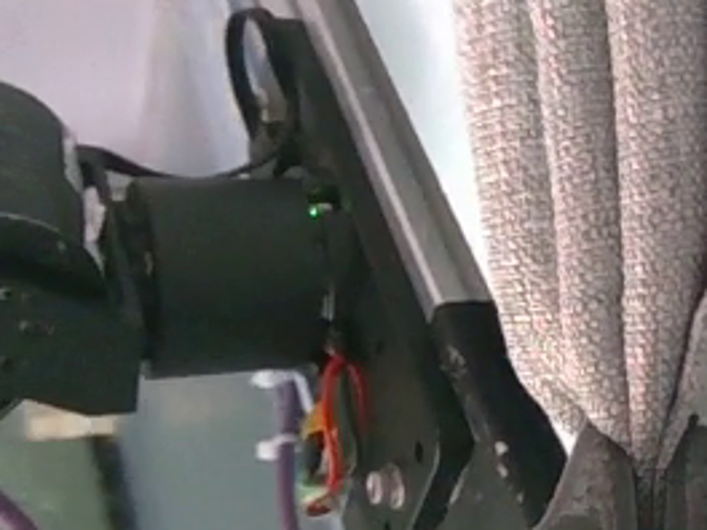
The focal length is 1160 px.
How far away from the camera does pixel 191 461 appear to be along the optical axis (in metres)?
0.682

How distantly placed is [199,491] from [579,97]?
0.549 m

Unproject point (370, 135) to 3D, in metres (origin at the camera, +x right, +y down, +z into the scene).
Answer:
(0.008, -0.041, 0.382)

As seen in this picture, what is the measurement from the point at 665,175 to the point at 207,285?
0.232 m

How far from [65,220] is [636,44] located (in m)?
0.221

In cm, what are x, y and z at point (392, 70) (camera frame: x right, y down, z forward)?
(1.4, -6.0, 36.9)

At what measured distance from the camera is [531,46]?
0.503 ft

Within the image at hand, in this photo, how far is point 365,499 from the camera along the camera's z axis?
0.376 metres

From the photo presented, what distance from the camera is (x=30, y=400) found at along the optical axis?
34.9 cm

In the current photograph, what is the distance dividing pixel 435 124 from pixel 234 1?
0.724 feet

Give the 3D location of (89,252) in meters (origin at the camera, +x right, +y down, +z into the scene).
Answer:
(-0.067, -0.003, 0.338)

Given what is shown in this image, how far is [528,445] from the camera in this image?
0.982ft

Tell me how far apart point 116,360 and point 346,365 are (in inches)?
2.73

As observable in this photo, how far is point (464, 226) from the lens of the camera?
1.059ft

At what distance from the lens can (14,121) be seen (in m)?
0.355

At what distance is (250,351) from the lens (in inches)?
14.65

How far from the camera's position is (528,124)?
0.153 meters

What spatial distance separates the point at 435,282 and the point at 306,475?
0.099 meters
